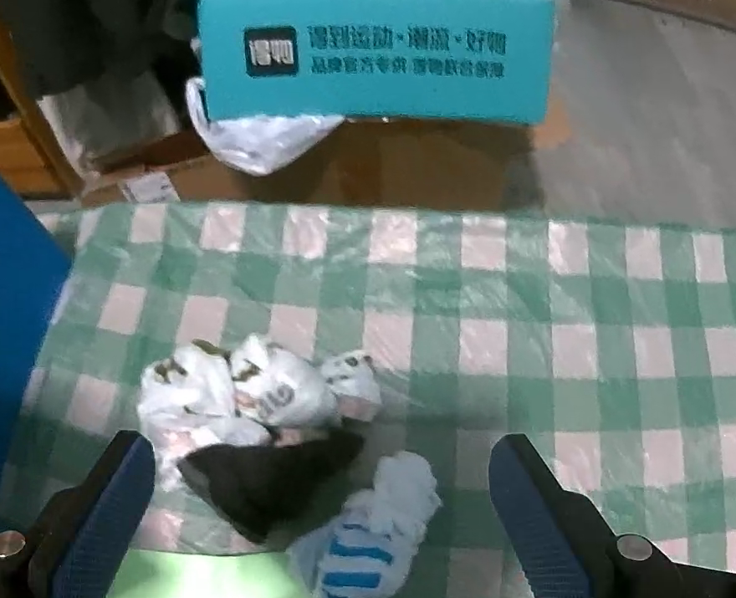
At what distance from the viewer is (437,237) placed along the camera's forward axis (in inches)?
13.08

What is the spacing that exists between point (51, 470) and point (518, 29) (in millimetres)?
512

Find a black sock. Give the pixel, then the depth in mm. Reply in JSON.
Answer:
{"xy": [268, 477], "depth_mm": 242}

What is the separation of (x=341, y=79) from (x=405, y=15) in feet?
0.285

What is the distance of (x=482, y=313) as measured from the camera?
318 mm

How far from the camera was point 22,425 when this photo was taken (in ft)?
0.886

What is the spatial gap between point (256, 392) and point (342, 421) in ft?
0.179

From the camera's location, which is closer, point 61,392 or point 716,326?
point 61,392

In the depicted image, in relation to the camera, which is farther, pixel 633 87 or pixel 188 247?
pixel 633 87

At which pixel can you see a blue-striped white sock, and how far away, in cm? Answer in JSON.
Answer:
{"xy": [369, 536], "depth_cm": 21.8}

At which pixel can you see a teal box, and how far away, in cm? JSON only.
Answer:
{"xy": [377, 55], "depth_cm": 44.3}

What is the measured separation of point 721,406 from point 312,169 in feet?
1.513

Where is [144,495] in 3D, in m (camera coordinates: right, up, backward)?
(-0.047, -0.042, -0.097)

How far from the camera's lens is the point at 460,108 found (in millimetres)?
476

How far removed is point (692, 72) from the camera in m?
1.057

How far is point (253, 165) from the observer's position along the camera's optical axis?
1.656 ft

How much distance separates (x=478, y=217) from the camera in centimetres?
33.3

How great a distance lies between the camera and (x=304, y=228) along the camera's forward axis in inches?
13.29

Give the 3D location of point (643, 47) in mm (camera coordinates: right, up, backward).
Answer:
(739, 656, -1104)

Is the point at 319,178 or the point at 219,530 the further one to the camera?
the point at 319,178
